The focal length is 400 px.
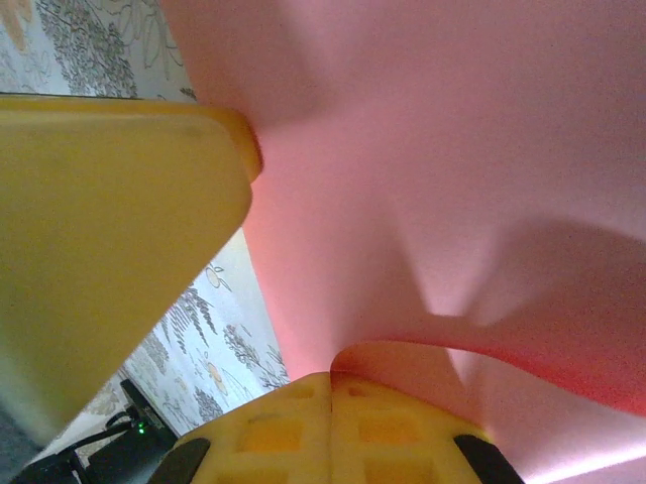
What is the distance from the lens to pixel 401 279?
0.07 metres

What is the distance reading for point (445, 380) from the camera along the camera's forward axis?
0.07 meters

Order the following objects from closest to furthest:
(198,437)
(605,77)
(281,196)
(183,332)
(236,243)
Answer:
(605,77)
(198,437)
(281,196)
(236,243)
(183,332)

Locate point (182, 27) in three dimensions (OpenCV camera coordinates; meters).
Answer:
(-0.032, -0.048, 0.087)

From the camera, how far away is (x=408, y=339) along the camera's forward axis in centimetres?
7.4

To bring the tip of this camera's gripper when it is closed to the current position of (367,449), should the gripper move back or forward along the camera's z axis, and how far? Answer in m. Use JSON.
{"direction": "back", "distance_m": 0.034}

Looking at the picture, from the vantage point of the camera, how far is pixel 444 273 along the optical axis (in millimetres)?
62

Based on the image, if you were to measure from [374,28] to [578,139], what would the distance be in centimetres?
2.9

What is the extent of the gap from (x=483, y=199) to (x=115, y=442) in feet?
1.51

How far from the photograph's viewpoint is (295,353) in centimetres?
11.0

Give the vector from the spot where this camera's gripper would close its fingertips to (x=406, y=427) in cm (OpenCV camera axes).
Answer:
(1.3, -0.2, -2.3)

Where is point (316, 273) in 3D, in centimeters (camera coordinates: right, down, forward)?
(-0.2, 0.7, 8.7)

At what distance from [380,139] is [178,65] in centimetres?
6.4

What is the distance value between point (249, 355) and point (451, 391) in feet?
0.28

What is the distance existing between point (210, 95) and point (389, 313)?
2.43 inches

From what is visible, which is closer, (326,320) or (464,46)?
(464,46)

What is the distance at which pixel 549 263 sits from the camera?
50 mm

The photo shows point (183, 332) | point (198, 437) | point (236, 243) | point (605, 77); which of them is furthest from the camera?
point (183, 332)

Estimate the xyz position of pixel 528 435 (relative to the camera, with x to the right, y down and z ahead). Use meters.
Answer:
(0.033, 0.031, 0.063)

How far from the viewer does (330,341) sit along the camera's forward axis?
0.307 feet

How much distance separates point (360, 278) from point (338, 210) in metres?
0.01

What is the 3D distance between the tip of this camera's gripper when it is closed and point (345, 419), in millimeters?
26

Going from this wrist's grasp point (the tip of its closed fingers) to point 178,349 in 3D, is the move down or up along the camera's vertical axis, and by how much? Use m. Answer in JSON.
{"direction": "down", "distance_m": 0.024}

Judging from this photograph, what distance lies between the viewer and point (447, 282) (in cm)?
6.2

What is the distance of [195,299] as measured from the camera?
0.524ft

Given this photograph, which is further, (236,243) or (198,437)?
(236,243)

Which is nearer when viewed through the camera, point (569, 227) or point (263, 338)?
point (569, 227)
